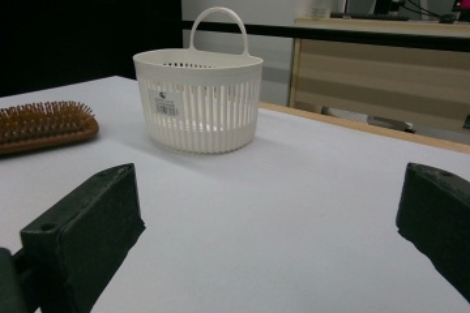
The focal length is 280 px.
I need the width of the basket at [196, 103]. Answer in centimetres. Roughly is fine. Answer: Roughly 14 centimetres
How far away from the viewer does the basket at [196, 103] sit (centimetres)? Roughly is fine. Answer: Roughly 30 centimetres
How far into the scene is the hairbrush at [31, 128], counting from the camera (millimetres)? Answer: Roughly 326 millimetres
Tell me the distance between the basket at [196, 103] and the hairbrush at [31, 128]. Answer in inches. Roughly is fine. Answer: Roughly 8 inches
